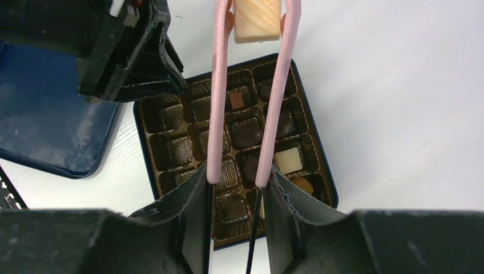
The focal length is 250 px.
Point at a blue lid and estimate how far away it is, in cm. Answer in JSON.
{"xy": [54, 125], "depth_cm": 32.2}
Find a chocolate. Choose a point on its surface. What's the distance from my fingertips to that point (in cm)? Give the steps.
Where the fingertips would meet: pixel (238, 165), depth ≈ 15.0 cm
Chocolate: pixel (247, 138), depth ≈ 28.1 cm
Ahead = object depth - fingertip depth = 28.1 - 15.0 = 13.1 cm
Right of the fingertips ≈ 1.0 cm
Down from the fingertips ≈ -1.6 cm
Total distance = sqrt(ahead^2 + right^2 + down^2) = sqrt(13.1^2 + 1.0^2 + (-1.6)^2) = 13.2 cm
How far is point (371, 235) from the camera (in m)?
0.034
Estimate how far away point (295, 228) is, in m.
0.065
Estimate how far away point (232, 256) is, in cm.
30.6
